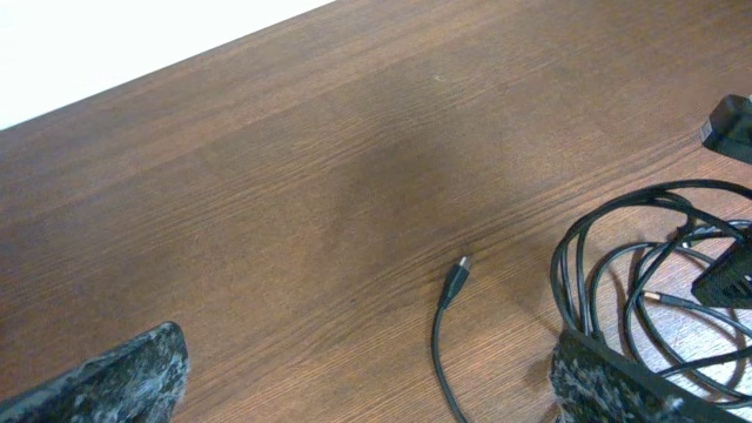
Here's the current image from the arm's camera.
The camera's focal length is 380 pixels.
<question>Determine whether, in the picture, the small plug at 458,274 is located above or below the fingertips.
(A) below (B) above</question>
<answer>B</answer>
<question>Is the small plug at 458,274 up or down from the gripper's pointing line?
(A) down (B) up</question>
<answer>A</answer>
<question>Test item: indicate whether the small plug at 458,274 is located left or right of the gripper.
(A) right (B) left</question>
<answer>A</answer>
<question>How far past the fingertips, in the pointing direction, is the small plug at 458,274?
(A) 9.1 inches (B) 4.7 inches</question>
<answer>A</answer>
